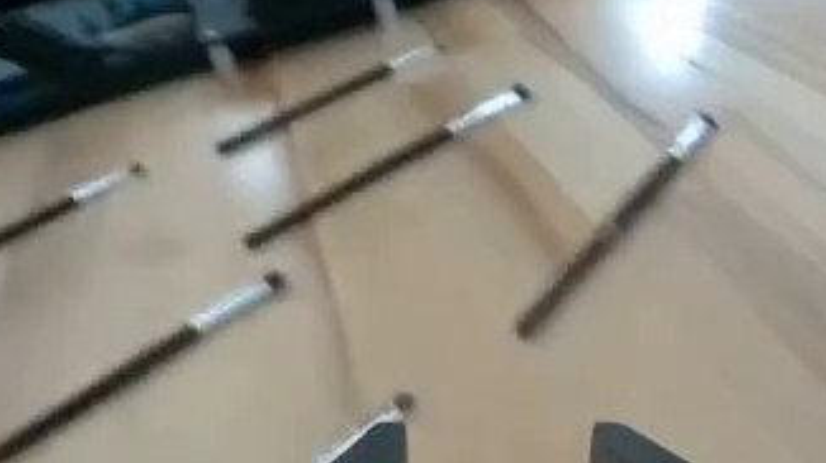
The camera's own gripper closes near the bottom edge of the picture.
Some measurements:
Let me know the depth of the silver ferrule at (502, 99). Report lengths in inches. A rough figure will do.
Answer: 15 in.
does the gripper's pointing line pass within 0.5 in of the silver ferrule at (502, 99)
Yes or no?
Answer: No.
